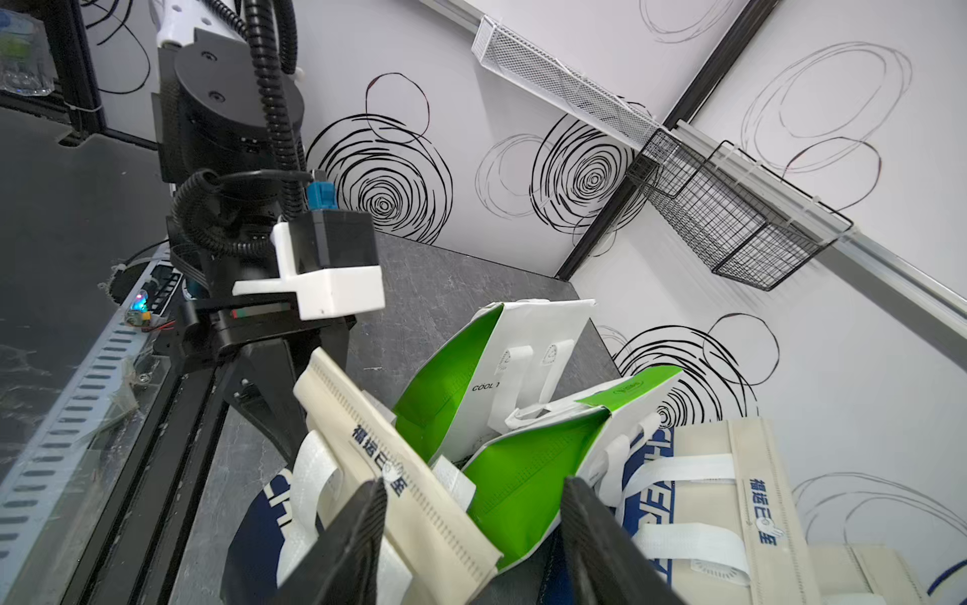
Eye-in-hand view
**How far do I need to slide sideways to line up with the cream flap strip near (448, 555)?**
1.0 cm to the left to line up with the cream flap strip near (448, 555).

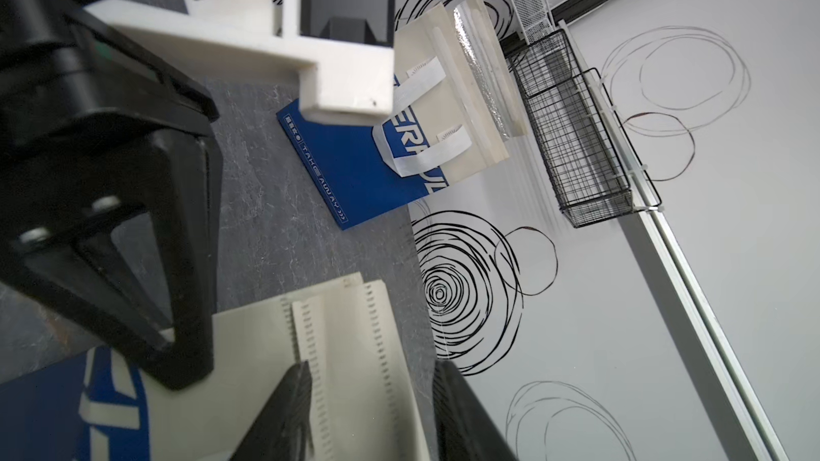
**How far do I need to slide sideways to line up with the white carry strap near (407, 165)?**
4.2 cm to the right to line up with the white carry strap near (407, 165).

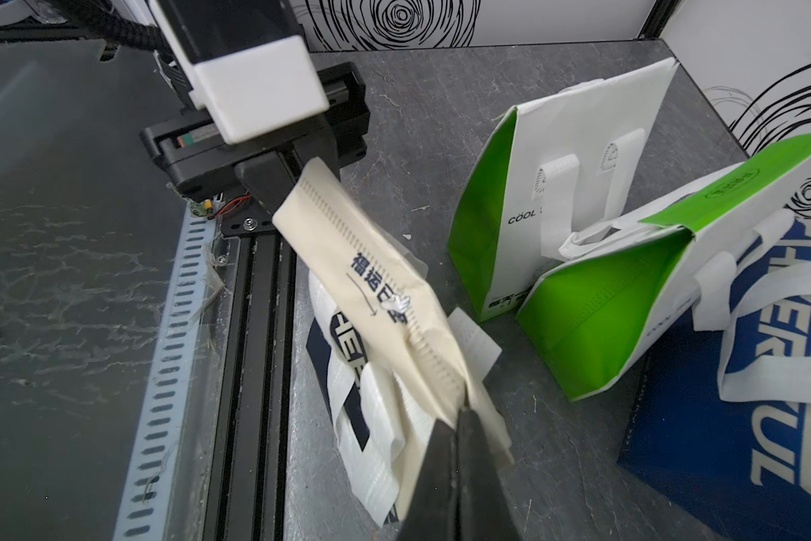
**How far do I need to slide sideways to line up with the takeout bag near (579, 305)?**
10.1 cm to the right to line up with the takeout bag near (579, 305).

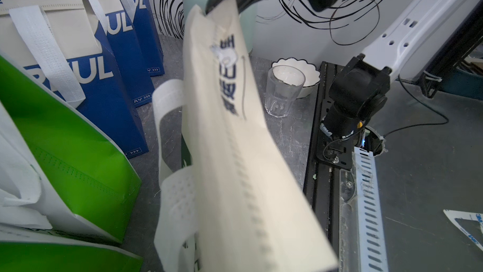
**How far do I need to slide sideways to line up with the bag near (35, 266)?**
13.9 cm to the left to line up with the bag near (35, 266).

